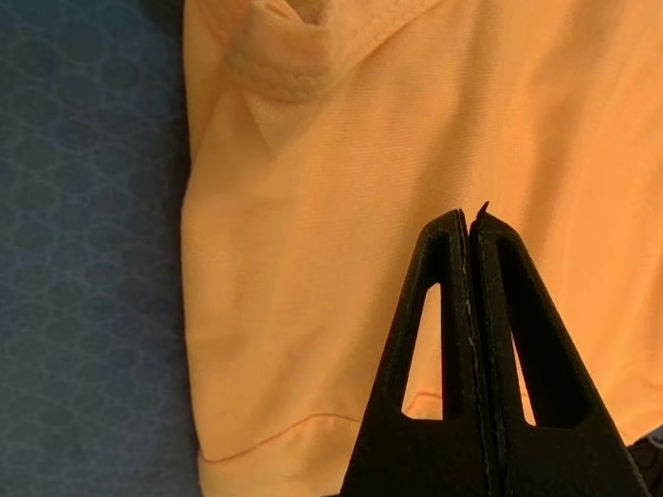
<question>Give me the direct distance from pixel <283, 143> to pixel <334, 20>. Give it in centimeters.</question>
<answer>2.6 centimeters</answer>
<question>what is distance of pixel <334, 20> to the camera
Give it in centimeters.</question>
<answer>11.2 centimeters</answer>
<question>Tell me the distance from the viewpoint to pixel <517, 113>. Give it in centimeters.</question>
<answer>14.9 centimeters</answer>
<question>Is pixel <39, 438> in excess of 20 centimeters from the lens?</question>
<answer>No</answer>
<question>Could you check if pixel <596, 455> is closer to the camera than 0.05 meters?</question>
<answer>No</answer>
